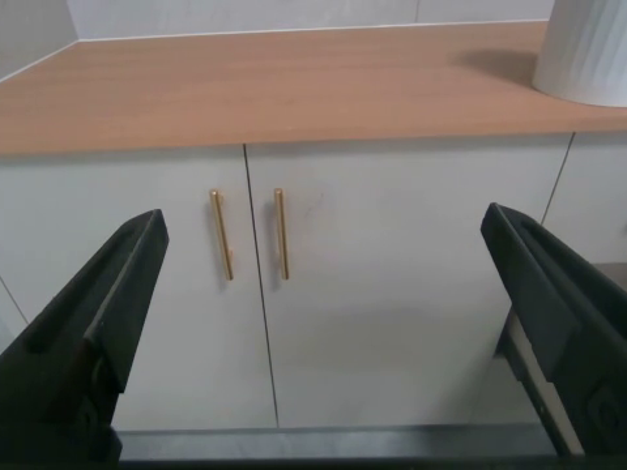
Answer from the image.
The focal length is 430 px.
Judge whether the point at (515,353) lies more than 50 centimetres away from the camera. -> Yes.
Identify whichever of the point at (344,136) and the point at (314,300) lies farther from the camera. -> The point at (314,300).
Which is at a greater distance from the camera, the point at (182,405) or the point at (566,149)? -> The point at (182,405).
